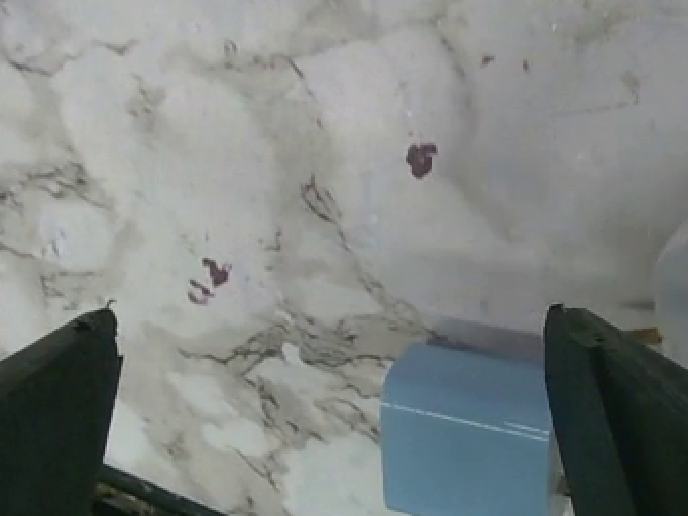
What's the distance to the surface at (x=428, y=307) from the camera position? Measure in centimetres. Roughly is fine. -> 21
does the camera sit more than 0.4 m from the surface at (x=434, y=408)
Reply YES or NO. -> NO.
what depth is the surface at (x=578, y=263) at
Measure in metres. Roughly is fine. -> 0.19
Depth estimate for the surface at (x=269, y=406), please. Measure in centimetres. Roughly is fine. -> 25
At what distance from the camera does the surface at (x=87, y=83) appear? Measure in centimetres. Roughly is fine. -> 24
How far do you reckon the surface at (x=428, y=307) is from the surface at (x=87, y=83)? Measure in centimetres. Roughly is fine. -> 12
